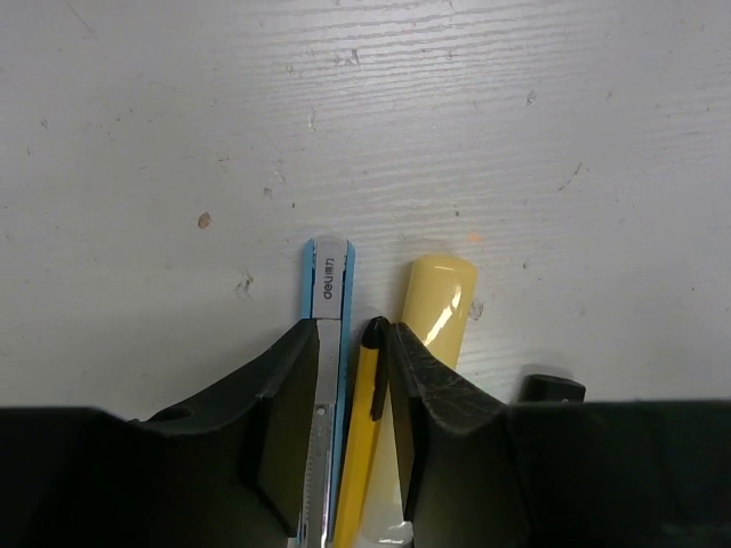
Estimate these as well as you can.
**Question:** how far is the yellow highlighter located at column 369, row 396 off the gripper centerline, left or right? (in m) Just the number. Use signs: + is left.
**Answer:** -0.006

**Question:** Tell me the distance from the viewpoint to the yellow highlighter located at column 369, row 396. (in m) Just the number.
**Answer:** 0.171

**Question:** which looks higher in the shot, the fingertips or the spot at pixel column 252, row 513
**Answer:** the fingertips

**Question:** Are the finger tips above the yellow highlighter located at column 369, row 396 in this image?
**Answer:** yes

